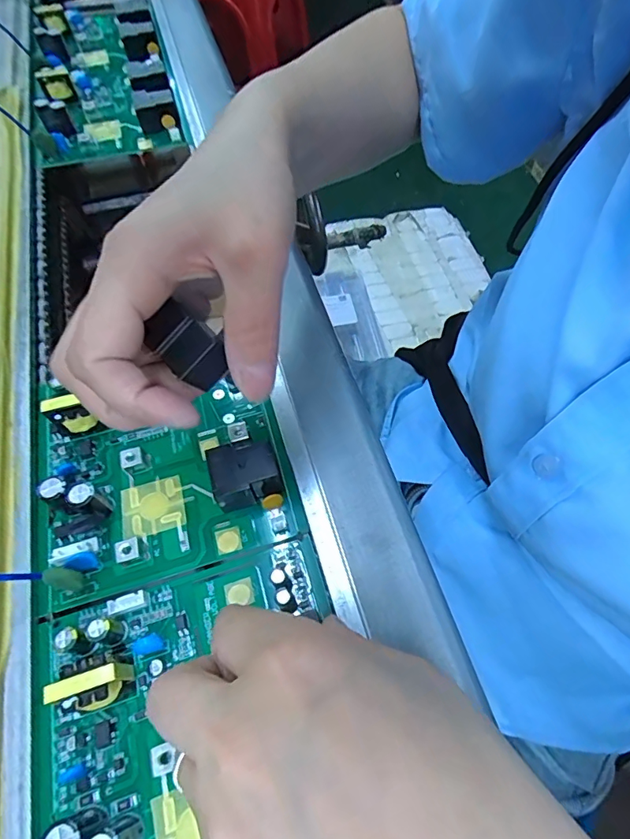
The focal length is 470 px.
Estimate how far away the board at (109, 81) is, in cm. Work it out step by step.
Endpoints: (115, 0), (114, 157)
Real size ≈ 14.7 cm
Apparent size = sqrt((115 - 114)^2 + (157 - 0)^2) = 157 px
Depth = focal length * real size / apparent size = 470 * 14.7 / 157 = 44.0 cm
